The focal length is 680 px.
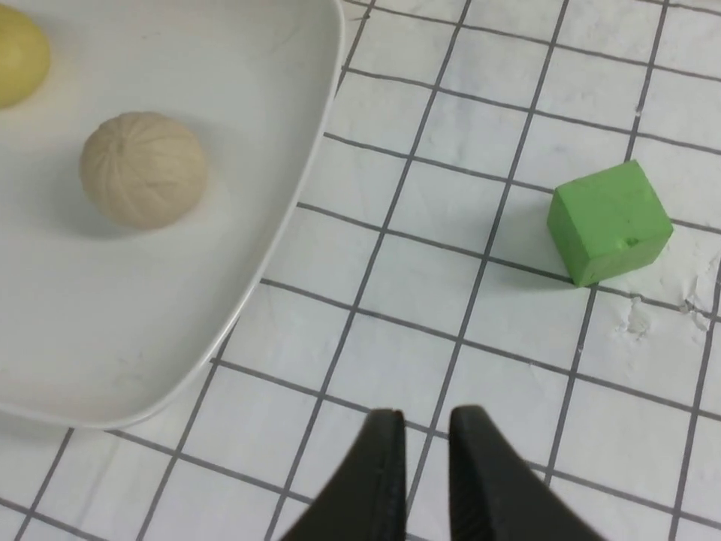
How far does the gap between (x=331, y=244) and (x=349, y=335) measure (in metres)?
0.045

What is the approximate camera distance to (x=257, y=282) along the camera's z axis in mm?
287

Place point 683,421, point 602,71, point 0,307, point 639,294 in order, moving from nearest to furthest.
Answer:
point 683,421 → point 639,294 → point 0,307 → point 602,71

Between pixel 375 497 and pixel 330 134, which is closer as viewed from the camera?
pixel 375 497

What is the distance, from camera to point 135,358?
28.8 cm

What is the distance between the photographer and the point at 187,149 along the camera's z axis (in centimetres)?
29.3

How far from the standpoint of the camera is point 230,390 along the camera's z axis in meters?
0.289

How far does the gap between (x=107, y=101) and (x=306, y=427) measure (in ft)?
0.625

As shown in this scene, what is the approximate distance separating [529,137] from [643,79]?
0.210 ft

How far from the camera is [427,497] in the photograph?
263mm

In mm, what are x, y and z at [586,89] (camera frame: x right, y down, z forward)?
(110, -88, 329)

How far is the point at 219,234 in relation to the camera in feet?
1.010

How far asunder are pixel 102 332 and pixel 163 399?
0.171ft

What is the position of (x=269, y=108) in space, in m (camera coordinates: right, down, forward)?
(-0.044, -0.079, 0.335)

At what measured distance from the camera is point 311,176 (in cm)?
32.8

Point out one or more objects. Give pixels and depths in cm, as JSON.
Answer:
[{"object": "plate", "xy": [51, 316], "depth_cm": 30.2}, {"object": "green cube", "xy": [610, 222], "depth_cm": 26.0}]

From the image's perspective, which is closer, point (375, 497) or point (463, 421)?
point (375, 497)

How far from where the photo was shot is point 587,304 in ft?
0.935
